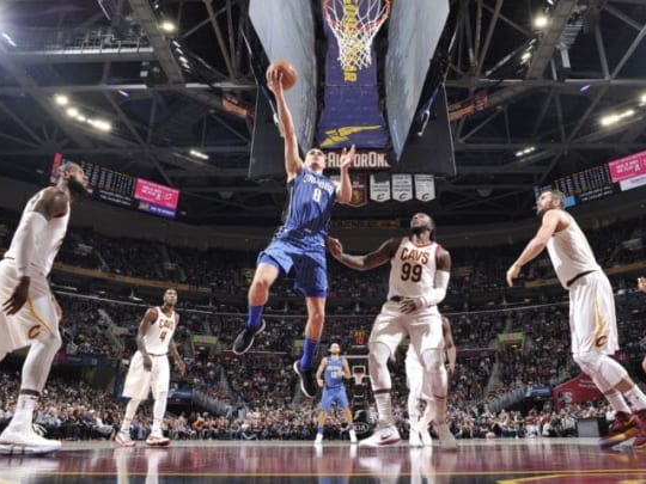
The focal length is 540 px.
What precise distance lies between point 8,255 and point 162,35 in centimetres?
1261

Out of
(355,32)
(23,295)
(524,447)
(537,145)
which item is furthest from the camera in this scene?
(537,145)

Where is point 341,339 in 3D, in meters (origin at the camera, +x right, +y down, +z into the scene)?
(1.16, 6.01, 32.80)

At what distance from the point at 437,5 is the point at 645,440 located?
8869mm

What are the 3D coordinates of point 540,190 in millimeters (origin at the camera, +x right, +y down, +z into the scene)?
(10812, -2561, 26096)

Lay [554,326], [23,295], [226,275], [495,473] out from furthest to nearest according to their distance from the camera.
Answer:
[226,275], [554,326], [23,295], [495,473]

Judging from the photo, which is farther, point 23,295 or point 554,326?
point 554,326

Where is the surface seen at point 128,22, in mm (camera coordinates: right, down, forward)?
(-5531, -6287, 15591)

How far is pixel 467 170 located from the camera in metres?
24.7

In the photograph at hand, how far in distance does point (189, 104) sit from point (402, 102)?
12.9 m

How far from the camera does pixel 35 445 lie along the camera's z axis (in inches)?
167

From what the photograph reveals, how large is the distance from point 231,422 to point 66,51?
15.9 metres

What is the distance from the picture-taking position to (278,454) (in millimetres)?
5068

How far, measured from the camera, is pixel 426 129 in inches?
521

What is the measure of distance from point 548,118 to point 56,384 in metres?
26.0

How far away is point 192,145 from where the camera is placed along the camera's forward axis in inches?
979

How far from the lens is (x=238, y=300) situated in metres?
35.9

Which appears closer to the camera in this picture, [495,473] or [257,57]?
[495,473]

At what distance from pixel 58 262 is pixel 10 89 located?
1227 centimetres

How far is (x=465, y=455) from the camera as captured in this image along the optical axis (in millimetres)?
4193

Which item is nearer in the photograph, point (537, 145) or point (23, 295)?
point (23, 295)

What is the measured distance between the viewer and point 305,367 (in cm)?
529

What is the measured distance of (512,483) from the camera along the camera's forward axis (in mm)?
2150
